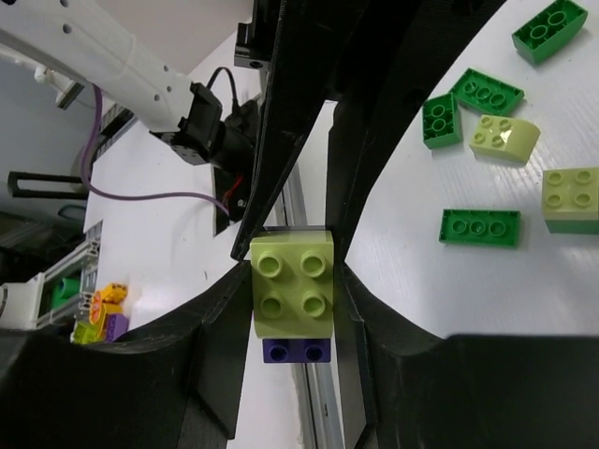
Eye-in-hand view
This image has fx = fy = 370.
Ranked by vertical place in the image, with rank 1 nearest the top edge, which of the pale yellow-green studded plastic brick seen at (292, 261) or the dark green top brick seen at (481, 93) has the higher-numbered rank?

The pale yellow-green studded plastic brick.

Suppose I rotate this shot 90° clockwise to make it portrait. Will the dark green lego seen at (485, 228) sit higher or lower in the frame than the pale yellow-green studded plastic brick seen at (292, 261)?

Lower.

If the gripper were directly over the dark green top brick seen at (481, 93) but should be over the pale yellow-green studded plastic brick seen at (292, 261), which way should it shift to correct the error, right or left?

Left.

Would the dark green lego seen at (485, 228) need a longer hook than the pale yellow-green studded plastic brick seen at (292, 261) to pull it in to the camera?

Yes.

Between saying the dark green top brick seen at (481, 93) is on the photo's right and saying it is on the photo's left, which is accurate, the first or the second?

The first.

